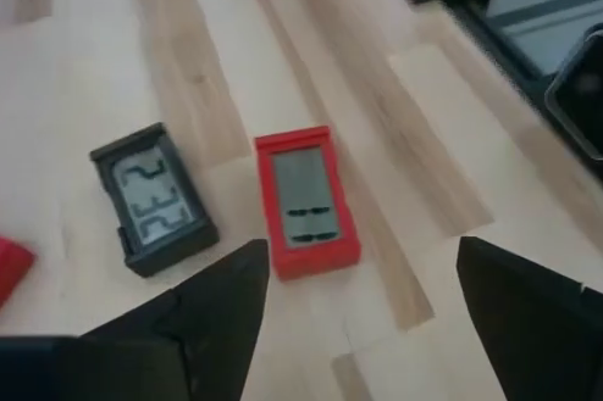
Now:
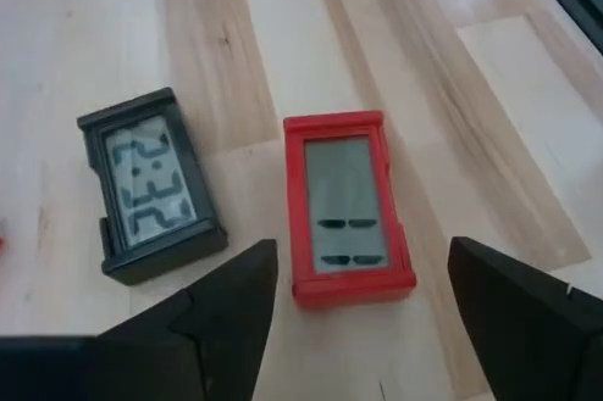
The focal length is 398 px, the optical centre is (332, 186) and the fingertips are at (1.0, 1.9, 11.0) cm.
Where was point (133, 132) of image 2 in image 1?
[135, 159]
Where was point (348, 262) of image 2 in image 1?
[312, 239]
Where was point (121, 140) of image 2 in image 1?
[126, 167]
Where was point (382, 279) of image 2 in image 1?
[337, 248]
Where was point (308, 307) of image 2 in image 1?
[284, 273]
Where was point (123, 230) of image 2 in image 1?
[137, 235]
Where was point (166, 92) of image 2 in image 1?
[158, 126]
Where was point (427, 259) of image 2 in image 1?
[371, 231]
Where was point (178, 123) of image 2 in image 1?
[170, 149]
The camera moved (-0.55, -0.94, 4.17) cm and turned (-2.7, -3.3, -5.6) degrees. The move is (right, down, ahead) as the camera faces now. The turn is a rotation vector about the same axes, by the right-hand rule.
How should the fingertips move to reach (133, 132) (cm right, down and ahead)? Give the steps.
In image 1: (135, 159)
Lens distortion: small
Without the rotation = (135, 159) rotated by (2.7, 3.3, 5.6) degrees = (166, 123)
Shift in x = 166 - 133 = 33 px
Pixels from centre = 166 - 332 = -166 px
Depth = (focal length · move right - pixels from centre · move ahead) / shift = (398 · (-0.55) - (-166) · 4.17) / 33 = (-218.9 - (-692.22)) / 33 = 473.32 / 33 = 14.3 cm
Right of the camera = (x - centre x) · depth / focal length = (133 - 332) · 14.3 / 398 = -7.2 cm
Down from the camera = (y - centre y) · depth / focal length = (132 - 186) · 14.3 / 398 = -1.9 cm
Offset = (right, down, depth) - fingertips = (-7.2, -1.9, 14.3) - (1.0, 1.9, 11.0) = (-8.2, -3.8, 3.3) cm
If I closed now, would that point be between the fingertips? no
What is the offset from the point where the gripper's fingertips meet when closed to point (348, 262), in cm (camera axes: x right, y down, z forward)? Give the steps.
In image 1: (312, 239)
Lens distortion: small
Without the rotation = (312, 239) rotated by (2.7, 3.3, 5.6) degrees = (331, 219)
Shift in y = 219 - 262 = -43 px
Pixels from centre = 219 - 186 = 33 px
Depth = (focal length · move down - pixels from centre · move ahead) / shift = (398 · (-0.94) - 33 · 4.17) / (-43) = (-374.12 - 137.61) / (-43) = -511.73 / (-43) = 11.9 cm
Right of the camera = (x - centre x) · depth / focal length = (348 - 332) · 11.9 / 398 = 0.5 cm
Down from the camera = (y - centre y) · depth / focal length = (262 - 186) · 11.9 / 398 = 2.3 cm
Offset = (right, down, depth) - fingertips = (0.5, 2.3, 11.9) - (1.0, 1.9, 11.0) = (-0.5, 0.4, 0.9) cm
If I closed now, would that point be between the fingertips? maybe
